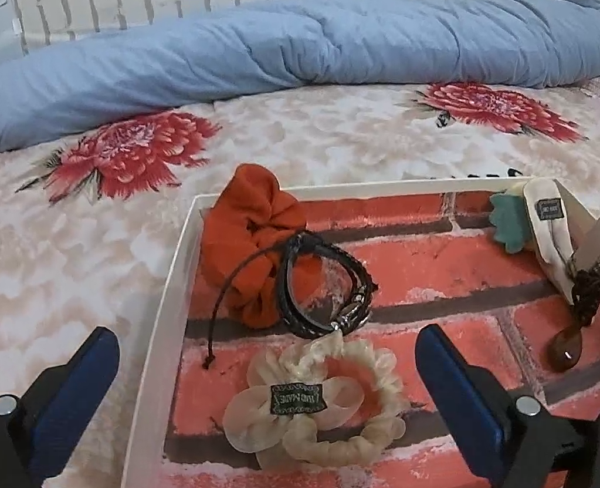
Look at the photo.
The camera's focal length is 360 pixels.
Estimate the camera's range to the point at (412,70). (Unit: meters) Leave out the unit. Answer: 0.573
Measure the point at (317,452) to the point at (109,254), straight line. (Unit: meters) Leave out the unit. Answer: 0.229
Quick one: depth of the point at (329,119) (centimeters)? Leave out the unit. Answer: 46.8
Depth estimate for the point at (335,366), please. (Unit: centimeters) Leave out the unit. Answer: 16.9
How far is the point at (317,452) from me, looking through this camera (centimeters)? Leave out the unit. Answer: 13.2
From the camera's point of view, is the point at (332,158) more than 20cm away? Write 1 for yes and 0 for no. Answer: 1
